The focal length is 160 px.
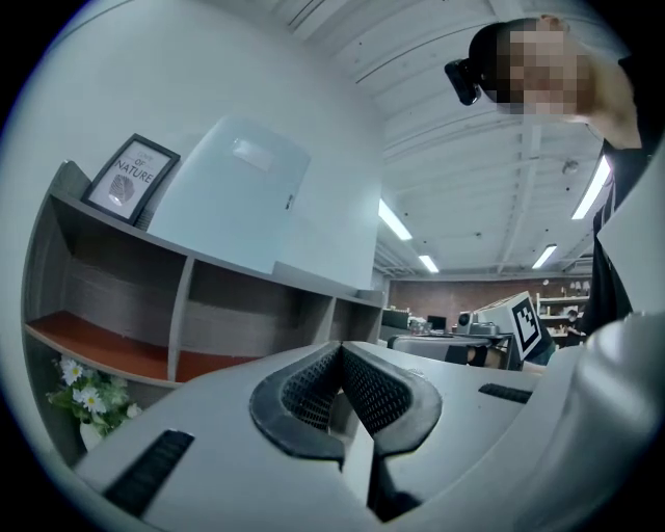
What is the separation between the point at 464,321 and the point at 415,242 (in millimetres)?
3569

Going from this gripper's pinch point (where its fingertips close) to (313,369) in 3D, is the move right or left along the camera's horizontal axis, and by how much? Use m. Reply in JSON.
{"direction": "left", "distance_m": 0.019}

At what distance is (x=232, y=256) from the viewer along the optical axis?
24.9cm

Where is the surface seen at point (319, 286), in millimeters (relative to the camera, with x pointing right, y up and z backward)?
(-51, -70, -525)

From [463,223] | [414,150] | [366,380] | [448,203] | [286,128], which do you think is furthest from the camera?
[463,223]

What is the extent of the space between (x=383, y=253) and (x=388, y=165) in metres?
2.459

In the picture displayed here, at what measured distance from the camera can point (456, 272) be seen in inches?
157.33

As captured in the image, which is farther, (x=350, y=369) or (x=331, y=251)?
(x=331, y=251)

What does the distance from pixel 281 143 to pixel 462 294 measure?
545.3 centimetres

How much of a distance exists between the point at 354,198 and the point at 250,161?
0.506 m

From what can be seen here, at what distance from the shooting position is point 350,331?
616mm

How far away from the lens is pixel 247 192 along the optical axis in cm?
26.6

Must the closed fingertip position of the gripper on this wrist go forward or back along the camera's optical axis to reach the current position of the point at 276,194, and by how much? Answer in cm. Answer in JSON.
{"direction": "forward", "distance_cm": 19.3}

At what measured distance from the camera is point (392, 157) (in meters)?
1.512

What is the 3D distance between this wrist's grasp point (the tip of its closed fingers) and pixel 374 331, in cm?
49.8

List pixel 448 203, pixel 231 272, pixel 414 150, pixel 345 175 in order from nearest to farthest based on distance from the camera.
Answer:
pixel 231 272 → pixel 345 175 → pixel 414 150 → pixel 448 203

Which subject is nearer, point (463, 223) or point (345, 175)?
point (345, 175)

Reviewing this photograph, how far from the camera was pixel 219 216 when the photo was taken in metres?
0.236

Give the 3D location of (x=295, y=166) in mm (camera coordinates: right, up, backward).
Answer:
(-93, 235, -332)

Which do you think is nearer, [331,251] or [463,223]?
[331,251]

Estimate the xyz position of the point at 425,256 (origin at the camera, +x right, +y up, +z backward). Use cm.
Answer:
(193.0, 20.3, -306.8)

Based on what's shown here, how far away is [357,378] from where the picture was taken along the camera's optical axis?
0.080 meters

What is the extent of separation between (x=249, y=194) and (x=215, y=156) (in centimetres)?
10.9

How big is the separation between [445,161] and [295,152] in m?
1.887

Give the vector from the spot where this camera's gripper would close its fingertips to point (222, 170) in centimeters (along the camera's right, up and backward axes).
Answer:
(-22.1, 23.4, -12.5)

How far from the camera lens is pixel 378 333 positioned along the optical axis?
537 millimetres

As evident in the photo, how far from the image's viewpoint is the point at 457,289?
4.028 meters
